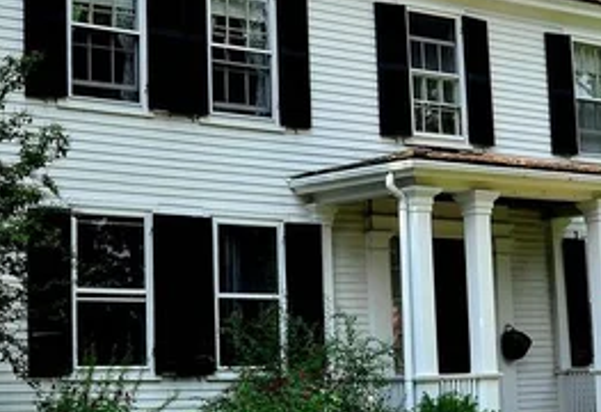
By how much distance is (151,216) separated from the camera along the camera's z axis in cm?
1488

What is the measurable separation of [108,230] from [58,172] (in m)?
0.83

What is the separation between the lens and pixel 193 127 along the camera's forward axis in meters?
15.3

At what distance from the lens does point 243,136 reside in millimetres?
15744

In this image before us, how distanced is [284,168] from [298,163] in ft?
0.68

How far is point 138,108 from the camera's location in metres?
14.9

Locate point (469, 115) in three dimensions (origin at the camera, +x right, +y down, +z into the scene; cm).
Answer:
(223, -119, 1765)

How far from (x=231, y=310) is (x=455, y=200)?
3072mm

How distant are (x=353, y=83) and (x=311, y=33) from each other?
0.85 m

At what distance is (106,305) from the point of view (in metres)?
14.4

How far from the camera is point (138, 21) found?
15.1 m

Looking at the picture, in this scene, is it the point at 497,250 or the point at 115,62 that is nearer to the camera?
the point at 115,62

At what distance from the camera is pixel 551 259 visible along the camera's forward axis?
18.5m

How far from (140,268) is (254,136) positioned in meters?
2.19

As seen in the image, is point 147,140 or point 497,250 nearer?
point 147,140

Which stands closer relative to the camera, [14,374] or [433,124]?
[14,374]

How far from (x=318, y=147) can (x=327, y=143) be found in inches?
6.3

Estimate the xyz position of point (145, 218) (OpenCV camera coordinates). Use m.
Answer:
(-1.68, 0.13, 14.86)

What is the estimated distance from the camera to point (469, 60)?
17.8 meters

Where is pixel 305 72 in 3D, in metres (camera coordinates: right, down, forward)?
(0.05, -1.61, 16.25)

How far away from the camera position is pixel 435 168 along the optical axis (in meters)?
14.8
